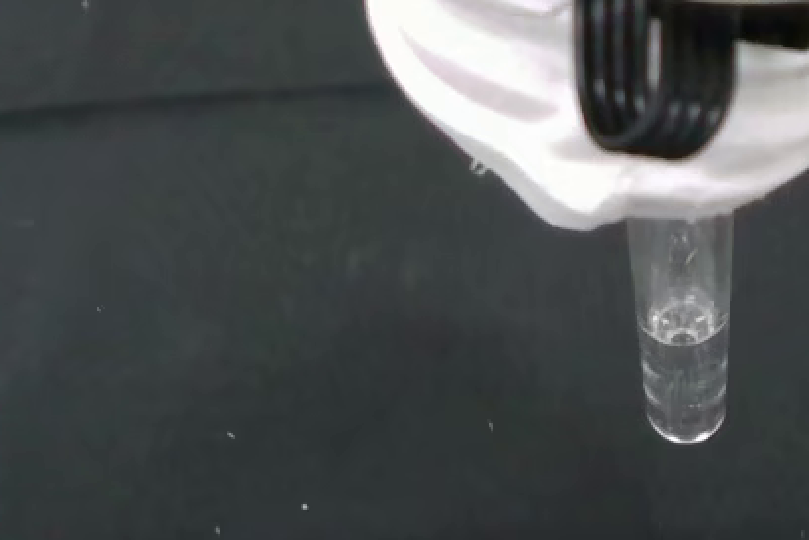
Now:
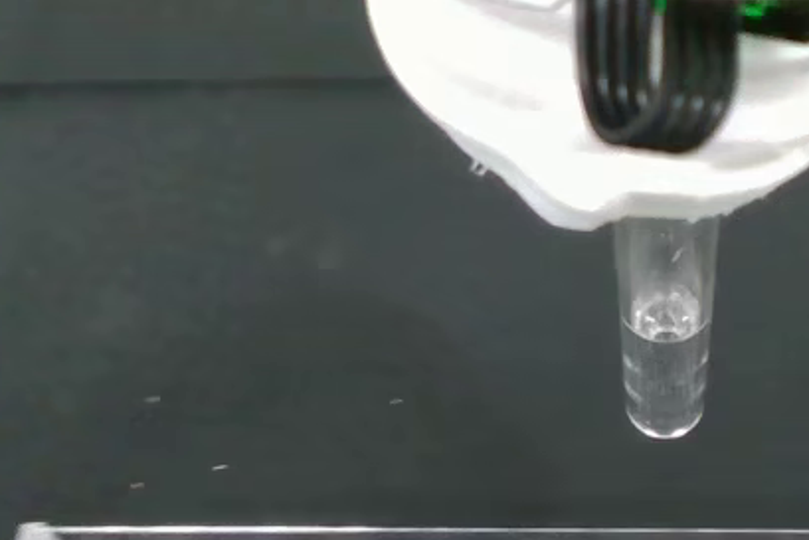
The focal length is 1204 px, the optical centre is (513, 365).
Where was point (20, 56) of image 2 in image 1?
[78, 69]
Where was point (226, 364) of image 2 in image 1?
[305, 395]
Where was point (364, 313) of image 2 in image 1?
[451, 334]
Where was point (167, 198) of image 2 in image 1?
[236, 216]
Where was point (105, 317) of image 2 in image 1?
[176, 346]
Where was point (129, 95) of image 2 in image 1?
[193, 107]
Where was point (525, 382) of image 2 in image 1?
[630, 406]
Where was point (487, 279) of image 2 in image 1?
[583, 292]
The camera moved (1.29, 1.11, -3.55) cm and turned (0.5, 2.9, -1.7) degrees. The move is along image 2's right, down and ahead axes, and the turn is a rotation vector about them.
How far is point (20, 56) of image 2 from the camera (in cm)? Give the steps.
Match in image 1: (78, 69)
Lens distortion: small
Without the rotation = (78, 69) rotated by (-0.5, -2.9, 1.7) degrees = (18, 61)
Shift in y = 61 − 56 = 5 px, too small to triangulate
Depth by eye ≈ 51.7 cm
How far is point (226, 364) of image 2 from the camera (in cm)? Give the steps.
Match in image 1: (305, 395)
Lens distortion: small
Without the rotation = (305, 395) rotated by (-0.5, -2.9, 1.7) degrees = (241, 399)
Shift in y = 399 − 364 = 35 px
Pixels from centre = 399 − 365 = 34 px
Depth = (focal length × move down − pixels from centre × move ahead) ÷ shift = (1204 × 1.11 − 34 × (-3.55)) ÷ 35 = (1336.44 − (-120.7)) ÷ 35 = 1457.14 ÷ 35 = 41.6 cm
